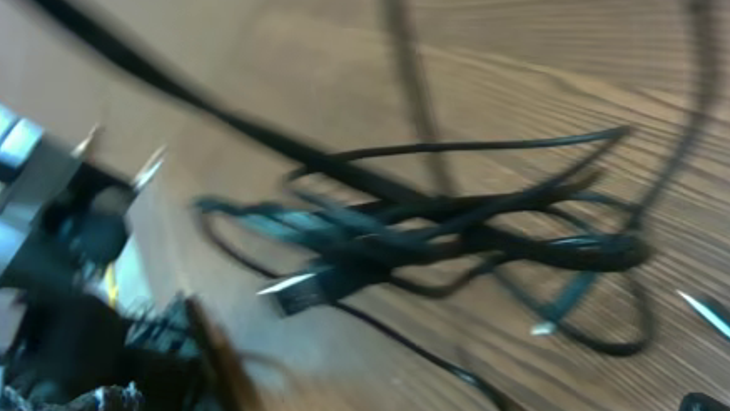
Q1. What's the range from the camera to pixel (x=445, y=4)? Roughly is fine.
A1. 55 centimetres

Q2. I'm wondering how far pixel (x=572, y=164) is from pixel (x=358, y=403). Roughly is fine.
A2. 22 centimetres

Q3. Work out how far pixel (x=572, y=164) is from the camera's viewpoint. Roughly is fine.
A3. 34 centimetres

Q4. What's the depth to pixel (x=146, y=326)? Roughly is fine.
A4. 57 centimetres

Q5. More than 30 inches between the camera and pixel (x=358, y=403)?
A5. no

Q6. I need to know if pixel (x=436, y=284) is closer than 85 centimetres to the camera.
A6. yes

